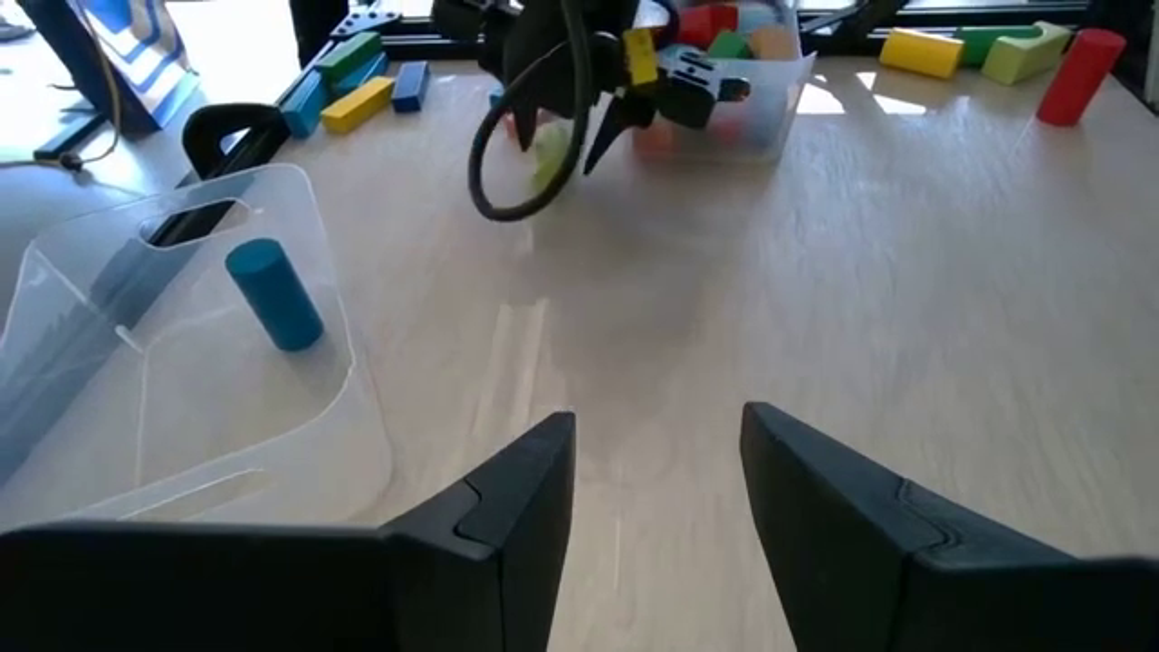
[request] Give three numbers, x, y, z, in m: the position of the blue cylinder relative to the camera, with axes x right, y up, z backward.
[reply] [-0.168, 0.033, -0.302]
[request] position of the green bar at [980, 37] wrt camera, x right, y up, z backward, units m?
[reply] [0.349, 0.260, -0.512]
